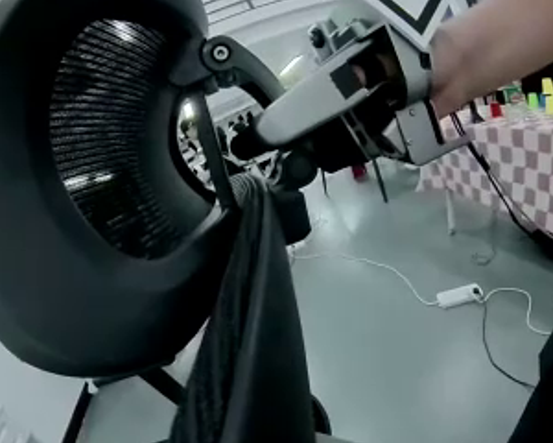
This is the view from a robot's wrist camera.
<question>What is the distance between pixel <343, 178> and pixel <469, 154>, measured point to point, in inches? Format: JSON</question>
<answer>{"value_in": 102.5}</answer>
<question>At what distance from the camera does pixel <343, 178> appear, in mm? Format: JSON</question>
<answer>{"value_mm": 4006}</answer>
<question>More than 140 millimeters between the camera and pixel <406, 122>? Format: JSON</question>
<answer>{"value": true}</answer>
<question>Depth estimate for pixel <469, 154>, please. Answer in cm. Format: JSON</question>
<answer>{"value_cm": 141.3}</answer>
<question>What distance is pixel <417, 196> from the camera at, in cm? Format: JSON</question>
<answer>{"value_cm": 255.0}</answer>
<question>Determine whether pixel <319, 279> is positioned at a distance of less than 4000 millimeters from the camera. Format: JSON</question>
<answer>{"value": true}</answer>
